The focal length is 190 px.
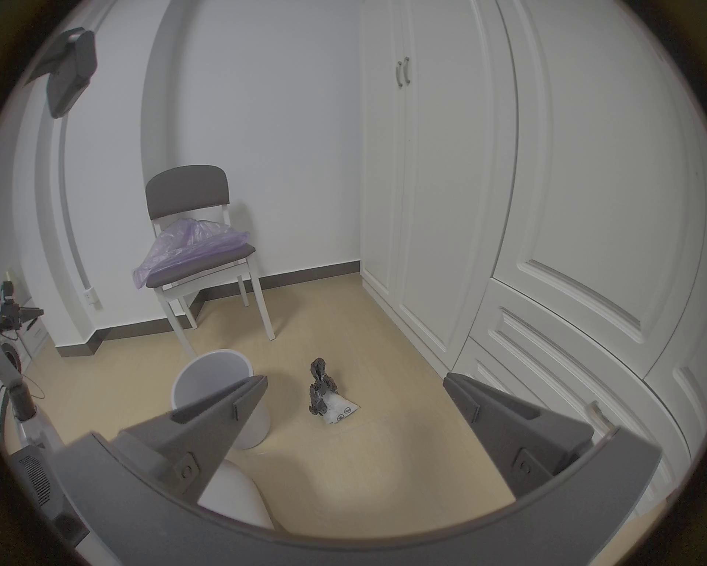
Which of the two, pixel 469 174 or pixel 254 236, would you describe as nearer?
pixel 469 174

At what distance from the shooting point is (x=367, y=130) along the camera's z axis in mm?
758

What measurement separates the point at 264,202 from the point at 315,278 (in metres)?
0.600

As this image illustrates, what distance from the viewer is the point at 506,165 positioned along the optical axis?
0.940 ft

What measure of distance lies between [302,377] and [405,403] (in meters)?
0.378

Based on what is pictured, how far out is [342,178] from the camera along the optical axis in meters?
1.089

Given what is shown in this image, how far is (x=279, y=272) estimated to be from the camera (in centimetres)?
121.2

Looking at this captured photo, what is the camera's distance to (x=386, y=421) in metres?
0.511

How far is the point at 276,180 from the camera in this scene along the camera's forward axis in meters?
0.963

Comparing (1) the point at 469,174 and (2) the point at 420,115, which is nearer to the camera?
(1) the point at 469,174

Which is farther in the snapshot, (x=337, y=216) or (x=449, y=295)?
(x=337, y=216)

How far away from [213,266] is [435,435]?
2.880 feet

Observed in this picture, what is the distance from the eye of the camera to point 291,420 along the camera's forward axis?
0.508 m

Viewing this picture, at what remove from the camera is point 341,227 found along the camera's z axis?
1233mm

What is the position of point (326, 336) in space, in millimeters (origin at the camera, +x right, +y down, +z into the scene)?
(-126, 242, 848)

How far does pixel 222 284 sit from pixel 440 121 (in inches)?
53.55

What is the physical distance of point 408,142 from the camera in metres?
0.543

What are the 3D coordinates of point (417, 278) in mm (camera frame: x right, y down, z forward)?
(231, -19, 671)

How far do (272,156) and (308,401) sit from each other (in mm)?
1188

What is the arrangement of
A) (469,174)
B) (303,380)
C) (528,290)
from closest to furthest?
(528,290) → (469,174) → (303,380)

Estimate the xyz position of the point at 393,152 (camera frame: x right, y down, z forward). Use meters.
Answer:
(0.153, -0.496, 0.629)

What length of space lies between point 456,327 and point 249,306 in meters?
1.067

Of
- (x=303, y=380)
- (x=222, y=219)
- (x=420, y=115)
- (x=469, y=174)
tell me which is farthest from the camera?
(x=222, y=219)
